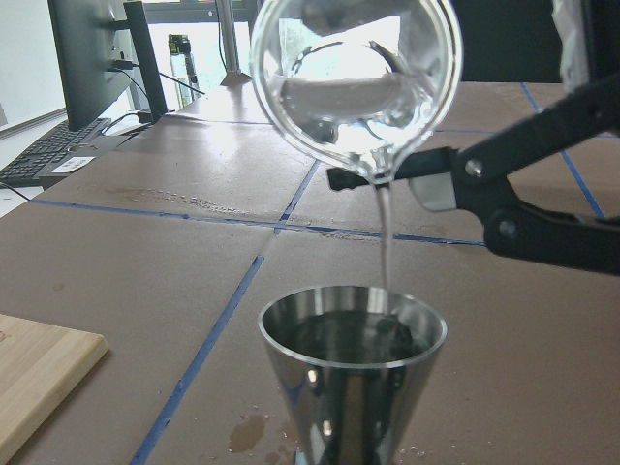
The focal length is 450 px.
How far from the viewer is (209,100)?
1.13 m

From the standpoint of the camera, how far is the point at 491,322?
0.42m

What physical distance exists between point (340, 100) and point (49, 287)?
18.80 inches

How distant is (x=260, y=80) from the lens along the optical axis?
0.427ft

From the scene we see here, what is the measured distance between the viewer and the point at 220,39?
1222mm

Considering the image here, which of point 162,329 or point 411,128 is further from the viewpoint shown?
point 162,329

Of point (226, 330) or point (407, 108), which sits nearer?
point (407, 108)

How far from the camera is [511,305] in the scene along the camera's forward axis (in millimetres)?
436

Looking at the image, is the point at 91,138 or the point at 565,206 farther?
the point at 91,138

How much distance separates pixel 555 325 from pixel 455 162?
35.1cm

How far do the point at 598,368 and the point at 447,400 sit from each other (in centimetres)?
13.2

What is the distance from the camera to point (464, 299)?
0.45 meters

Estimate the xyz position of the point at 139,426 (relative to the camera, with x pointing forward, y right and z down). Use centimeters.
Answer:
(33.9, -12.9, 14.5)

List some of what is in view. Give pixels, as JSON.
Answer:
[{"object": "tilted glass beaker", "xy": [353, 87]}, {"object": "metal jigger", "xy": [351, 377]}]

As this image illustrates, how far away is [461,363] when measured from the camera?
14.87 inches

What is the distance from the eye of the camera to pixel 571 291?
1.475 feet

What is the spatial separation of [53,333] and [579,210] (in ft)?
2.02

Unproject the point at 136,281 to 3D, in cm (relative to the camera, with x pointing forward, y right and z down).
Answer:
(49.7, -19.2, 5.1)
